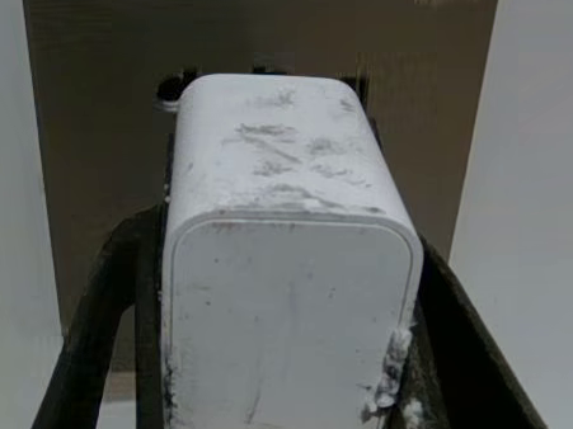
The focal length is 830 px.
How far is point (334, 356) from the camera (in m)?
0.10
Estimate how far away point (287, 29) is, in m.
0.16
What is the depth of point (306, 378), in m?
0.10
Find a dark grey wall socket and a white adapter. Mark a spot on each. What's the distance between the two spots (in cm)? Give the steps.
Dark grey wall socket: at (90, 75), depth ≈ 15.6 cm
White adapter: at (283, 342), depth ≈ 10.2 cm
Gap in the image plane ≈ 5.5 cm
Depth gap = 15.6 − 10.2 = 5.4 cm
Straight-line distance = √(gap in the image plane² + depth gap²) = √(5.5² + 5.4²) = 7.7 cm
